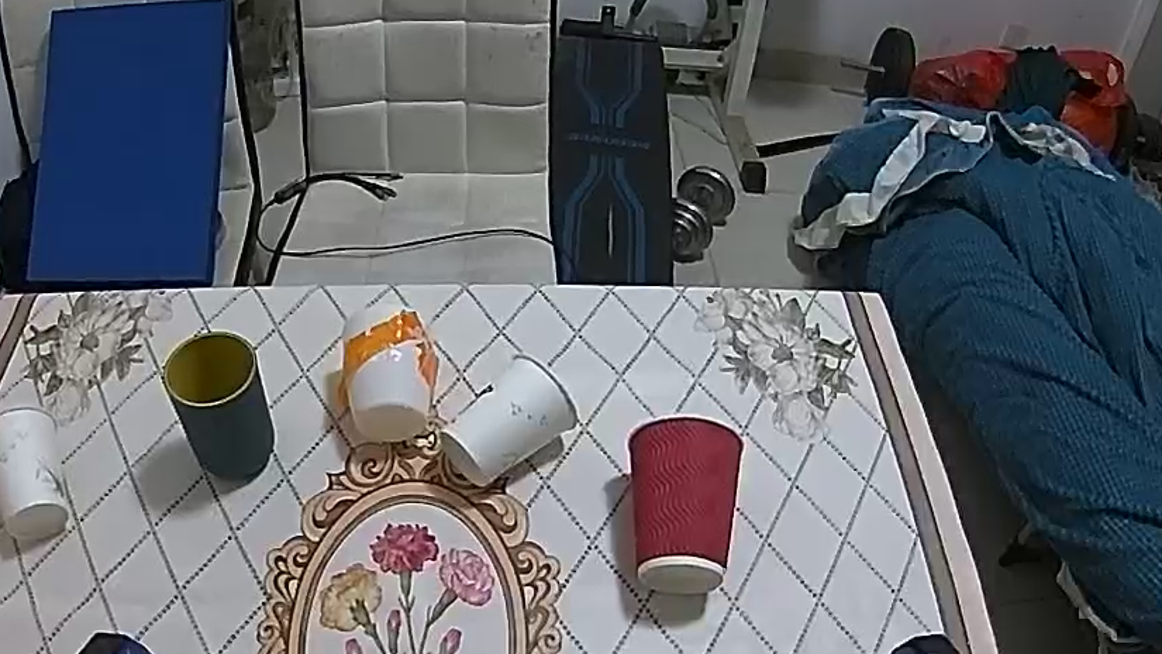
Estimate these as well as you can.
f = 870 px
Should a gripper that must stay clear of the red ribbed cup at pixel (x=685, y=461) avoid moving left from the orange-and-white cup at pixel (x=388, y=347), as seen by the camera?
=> No.
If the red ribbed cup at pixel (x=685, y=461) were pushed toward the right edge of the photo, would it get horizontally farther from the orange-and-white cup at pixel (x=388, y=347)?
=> Yes.
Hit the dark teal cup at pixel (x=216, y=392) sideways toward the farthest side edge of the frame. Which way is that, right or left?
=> Right.
